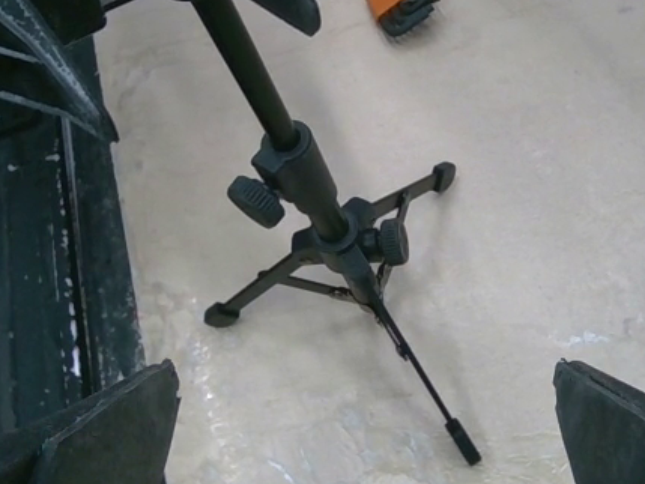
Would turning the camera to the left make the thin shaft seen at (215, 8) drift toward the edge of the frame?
no
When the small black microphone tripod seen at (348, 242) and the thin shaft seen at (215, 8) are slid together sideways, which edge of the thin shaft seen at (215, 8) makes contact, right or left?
right
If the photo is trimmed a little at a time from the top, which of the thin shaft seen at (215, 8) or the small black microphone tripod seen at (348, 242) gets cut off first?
the thin shaft
